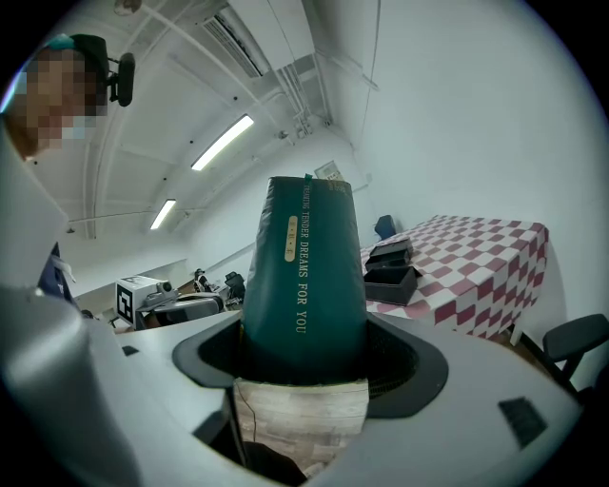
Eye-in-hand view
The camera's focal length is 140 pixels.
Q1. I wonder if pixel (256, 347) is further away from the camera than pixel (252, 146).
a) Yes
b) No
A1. b)

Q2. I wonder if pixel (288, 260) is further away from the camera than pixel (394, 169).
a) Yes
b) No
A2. b)

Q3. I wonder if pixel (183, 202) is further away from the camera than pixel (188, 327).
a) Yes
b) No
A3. a)

